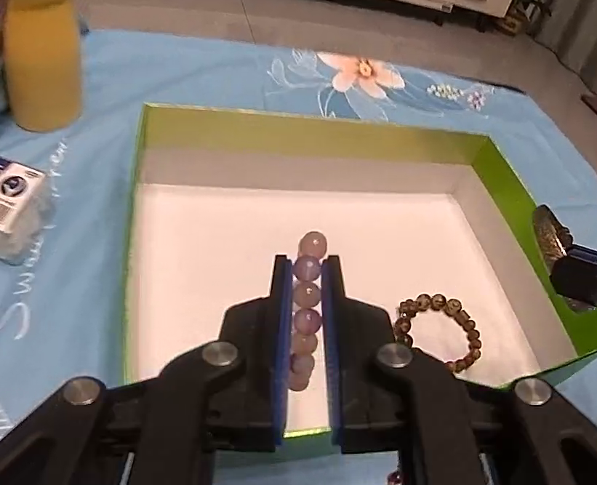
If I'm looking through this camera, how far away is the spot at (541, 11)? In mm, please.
2242 millimetres
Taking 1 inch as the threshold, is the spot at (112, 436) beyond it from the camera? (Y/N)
Y
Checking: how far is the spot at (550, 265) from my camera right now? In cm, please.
17.2 centimetres
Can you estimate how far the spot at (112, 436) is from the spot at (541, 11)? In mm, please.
3044 millimetres
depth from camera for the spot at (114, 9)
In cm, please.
134.9 centimetres
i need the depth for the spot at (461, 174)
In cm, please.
37.5 centimetres
